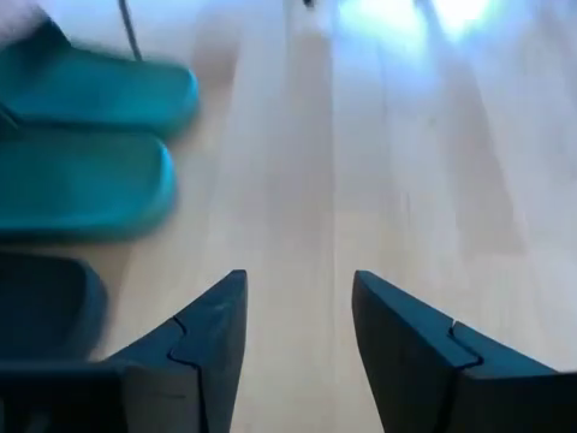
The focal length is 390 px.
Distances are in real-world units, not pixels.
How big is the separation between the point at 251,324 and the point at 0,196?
7.12 inches

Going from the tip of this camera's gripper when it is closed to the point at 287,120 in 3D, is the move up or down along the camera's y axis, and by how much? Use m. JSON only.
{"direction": "up", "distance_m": 0.100}

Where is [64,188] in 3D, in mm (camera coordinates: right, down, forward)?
(-147, -18, 246)

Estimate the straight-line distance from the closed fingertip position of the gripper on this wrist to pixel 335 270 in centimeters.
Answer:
15.2

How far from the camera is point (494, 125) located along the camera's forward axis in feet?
1.144

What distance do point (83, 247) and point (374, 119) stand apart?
25.0 centimetres

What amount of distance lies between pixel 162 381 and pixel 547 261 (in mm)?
304

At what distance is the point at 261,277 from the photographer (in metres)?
0.251

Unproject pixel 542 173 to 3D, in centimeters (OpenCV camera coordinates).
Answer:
(20.4, -3.4, 32.3)

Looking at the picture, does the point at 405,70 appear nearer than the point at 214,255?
No

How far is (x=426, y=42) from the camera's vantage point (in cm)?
40.8

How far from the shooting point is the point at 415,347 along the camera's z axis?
70 mm

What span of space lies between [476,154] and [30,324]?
13.22 inches

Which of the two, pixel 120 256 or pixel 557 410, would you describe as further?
pixel 120 256

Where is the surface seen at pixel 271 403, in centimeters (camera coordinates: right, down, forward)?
(-1.0, 10.3, 21.2)

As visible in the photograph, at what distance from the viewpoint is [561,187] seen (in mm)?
316

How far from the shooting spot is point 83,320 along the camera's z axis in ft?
0.645

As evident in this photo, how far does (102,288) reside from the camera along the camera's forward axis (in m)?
0.225

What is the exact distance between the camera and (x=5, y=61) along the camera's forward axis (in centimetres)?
28.9

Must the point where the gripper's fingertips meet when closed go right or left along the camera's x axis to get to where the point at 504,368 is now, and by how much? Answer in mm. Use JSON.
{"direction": "right", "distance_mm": 27}

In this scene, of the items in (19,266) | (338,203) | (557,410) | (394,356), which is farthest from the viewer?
(338,203)

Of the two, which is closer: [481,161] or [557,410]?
[557,410]

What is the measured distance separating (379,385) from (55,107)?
309 mm

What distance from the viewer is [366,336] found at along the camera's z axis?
9.3 cm

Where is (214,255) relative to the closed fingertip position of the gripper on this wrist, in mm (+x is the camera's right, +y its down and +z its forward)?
(-53, 6, 145)

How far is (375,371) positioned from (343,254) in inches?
7.02

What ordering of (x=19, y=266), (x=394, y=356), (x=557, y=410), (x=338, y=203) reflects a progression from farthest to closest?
(x=338, y=203) > (x=19, y=266) > (x=394, y=356) > (x=557, y=410)
